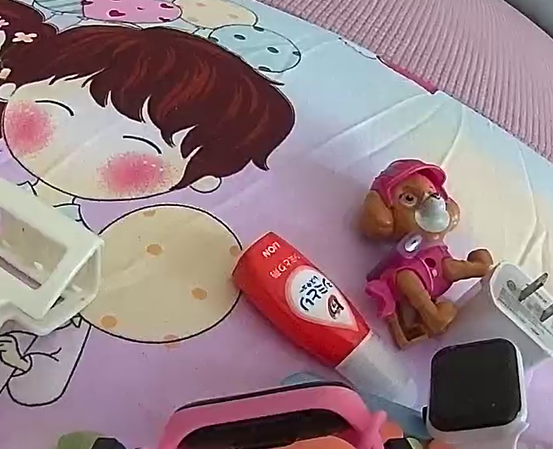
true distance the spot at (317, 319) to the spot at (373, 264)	5.4 centimeters
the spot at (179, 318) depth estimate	17.5 centimeters
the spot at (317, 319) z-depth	17.3 centimeters
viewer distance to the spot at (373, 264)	21.6 centimeters
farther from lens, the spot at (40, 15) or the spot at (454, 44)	the spot at (454, 44)
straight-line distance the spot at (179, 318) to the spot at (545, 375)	17.2 centimeters
